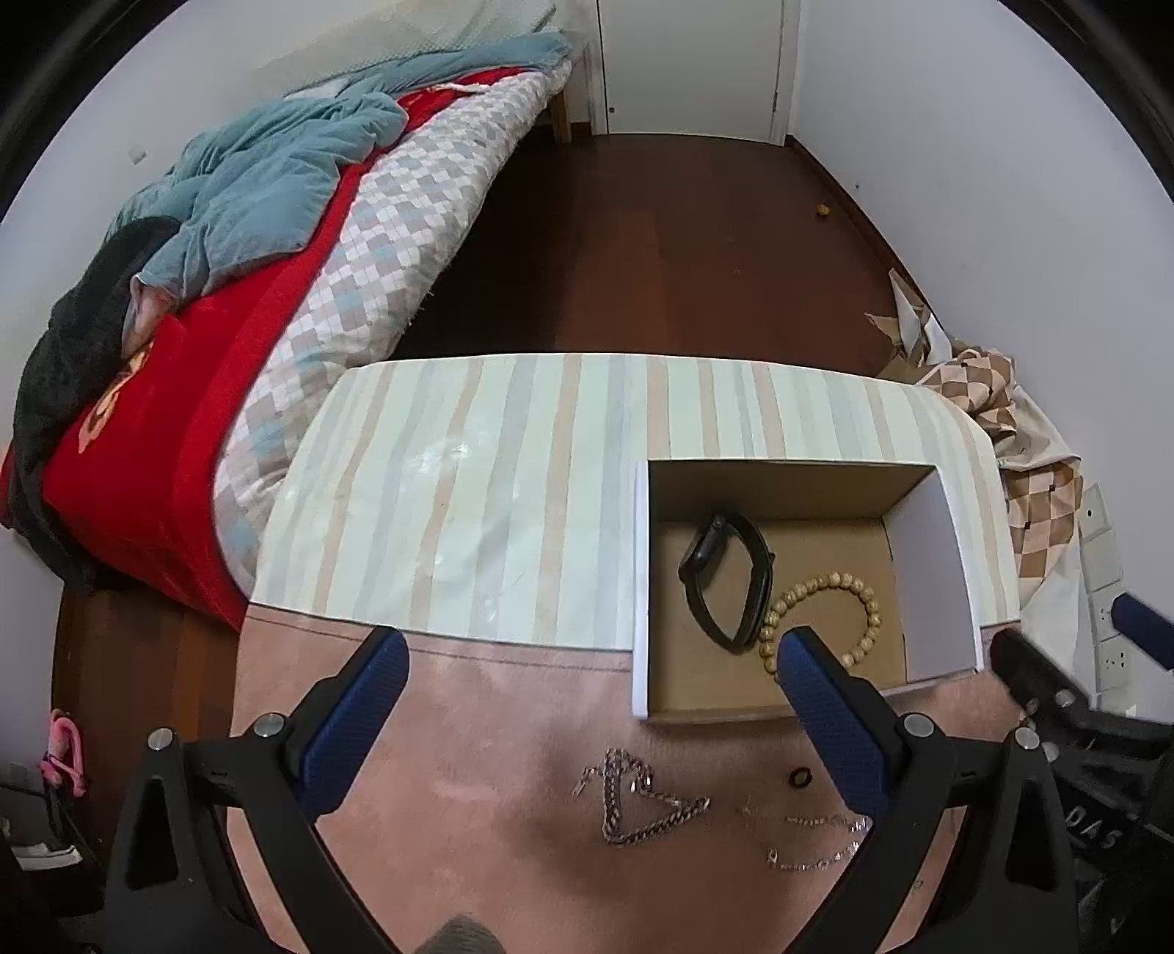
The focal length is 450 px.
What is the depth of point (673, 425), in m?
0.301
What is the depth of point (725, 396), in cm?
31.0
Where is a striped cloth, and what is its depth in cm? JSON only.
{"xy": [450, 494], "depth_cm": 28.9}
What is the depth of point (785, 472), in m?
0.211
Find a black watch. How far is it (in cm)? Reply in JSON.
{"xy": [706, 544], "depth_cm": 22.8}
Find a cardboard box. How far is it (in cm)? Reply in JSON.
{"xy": [874, 521], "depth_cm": 25.6}
